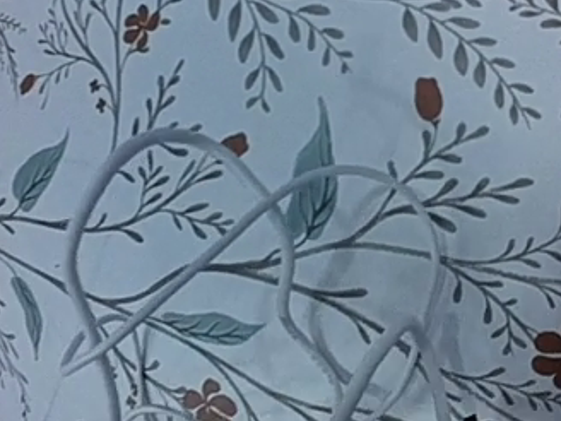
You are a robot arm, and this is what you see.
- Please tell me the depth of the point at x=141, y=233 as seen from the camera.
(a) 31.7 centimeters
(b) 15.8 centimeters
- (b) 15.8 centimeters
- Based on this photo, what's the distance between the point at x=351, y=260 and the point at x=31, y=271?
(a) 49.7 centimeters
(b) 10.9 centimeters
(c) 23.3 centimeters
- (b) 10.9 centimeters
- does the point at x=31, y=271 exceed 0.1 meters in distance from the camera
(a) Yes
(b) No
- (a) Yes
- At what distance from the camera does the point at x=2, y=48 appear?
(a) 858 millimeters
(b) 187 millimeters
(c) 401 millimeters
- (b) 187 millimeters
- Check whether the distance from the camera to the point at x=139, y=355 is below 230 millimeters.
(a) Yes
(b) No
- (a) Yes
